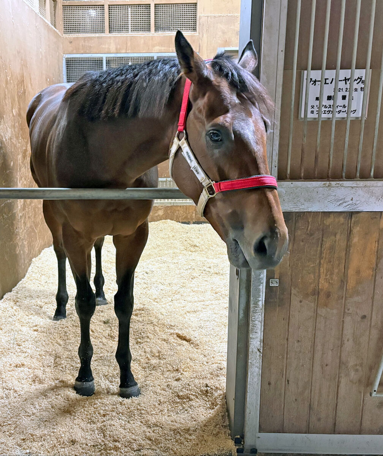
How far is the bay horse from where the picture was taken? 2.53 metres
